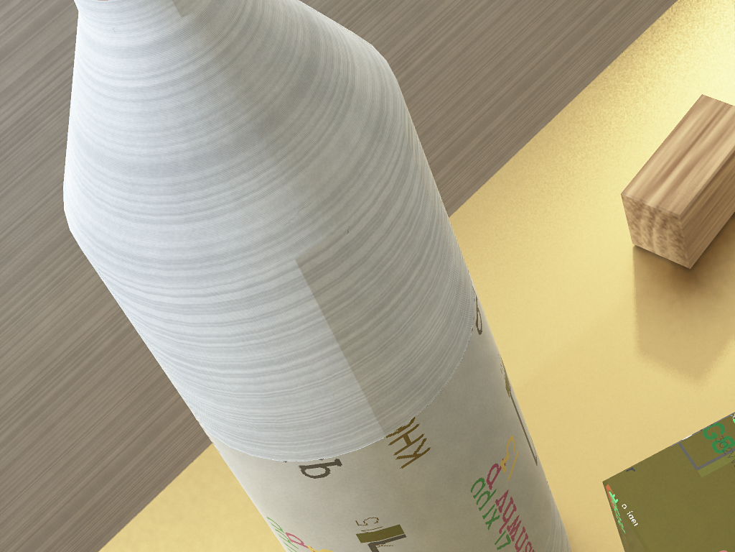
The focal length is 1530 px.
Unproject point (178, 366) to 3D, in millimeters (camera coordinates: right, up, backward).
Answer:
(-48, -23, -387)

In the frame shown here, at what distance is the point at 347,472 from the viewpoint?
0.413m

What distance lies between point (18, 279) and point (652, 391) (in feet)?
1.287

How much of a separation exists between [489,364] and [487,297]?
18.8cm

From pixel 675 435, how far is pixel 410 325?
0.677 feet

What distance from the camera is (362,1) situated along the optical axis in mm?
909

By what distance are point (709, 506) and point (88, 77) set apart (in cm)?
18.0

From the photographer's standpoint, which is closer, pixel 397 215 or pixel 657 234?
pixel 397 215

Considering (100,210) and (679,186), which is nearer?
(100,210)

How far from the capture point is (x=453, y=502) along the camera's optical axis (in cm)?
44.2

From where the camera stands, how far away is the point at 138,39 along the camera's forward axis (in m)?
0.327

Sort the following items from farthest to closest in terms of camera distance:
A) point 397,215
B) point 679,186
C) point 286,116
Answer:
point 679,186 → point 397,215 → point 286,116

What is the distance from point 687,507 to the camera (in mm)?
376

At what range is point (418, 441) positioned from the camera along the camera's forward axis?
414mm

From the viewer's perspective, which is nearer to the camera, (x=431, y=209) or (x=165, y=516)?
(x=431, y=209)

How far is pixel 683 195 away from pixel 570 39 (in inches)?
19.74

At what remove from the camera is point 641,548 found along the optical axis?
380 millimetres

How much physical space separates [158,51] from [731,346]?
1.039ft

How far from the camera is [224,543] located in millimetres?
586

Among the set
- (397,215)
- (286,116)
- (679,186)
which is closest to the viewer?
(286,116)

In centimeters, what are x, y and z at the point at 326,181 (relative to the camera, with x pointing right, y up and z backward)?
(-0.9, 2.1, -34.7)

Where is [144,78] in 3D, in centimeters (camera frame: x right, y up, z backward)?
(-4.8, 4.2, -33.1)

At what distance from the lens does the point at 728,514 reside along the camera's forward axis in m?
0.372
